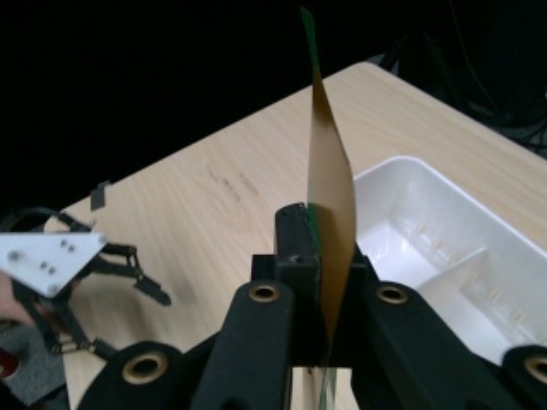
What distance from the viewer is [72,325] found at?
0.324 meters

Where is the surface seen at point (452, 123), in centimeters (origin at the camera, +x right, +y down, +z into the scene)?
(24.9, -11.3, 51.9)

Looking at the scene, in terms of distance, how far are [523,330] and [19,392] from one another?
1.256m

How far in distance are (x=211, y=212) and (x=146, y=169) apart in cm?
15.2

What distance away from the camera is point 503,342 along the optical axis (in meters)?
0.334

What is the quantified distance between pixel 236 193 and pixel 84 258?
24.8cm

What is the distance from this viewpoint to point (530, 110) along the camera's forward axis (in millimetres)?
1289

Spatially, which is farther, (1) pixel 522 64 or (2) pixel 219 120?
(1) pixel 522 64

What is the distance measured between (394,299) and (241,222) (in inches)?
16.11

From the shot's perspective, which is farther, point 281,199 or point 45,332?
point 281,199

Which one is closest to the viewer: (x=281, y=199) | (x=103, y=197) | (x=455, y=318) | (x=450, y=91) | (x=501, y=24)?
(x=455, y=318)

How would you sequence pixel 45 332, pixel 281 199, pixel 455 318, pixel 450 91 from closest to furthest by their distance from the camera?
pixel 45 332 < pixel 455 318 < pixel 281 199 < pixel 450 91

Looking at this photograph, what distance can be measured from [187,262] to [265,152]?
0.656ft

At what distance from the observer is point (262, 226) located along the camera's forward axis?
0.466m

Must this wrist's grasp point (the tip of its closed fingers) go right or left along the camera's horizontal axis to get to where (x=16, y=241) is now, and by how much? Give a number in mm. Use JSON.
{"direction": "left", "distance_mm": 194}

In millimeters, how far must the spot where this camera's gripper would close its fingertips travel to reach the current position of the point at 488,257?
290

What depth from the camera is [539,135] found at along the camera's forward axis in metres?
1.332

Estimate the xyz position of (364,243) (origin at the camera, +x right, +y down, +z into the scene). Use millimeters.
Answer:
(103, 43, 423)

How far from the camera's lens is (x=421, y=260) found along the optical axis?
0.398 meters

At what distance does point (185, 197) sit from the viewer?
1.714 feet

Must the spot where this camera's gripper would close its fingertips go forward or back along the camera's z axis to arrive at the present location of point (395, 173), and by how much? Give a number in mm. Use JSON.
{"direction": "forward", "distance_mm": 268}

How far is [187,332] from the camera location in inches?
15.56

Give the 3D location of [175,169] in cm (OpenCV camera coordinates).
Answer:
(-15.0, -5.3, 56.4)

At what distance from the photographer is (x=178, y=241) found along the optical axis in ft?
1.558

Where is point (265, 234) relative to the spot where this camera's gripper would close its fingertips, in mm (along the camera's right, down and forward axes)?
(-17, 30, 343)

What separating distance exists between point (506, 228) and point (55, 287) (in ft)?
1.165

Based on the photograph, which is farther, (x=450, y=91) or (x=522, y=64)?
(x=450, y=91)
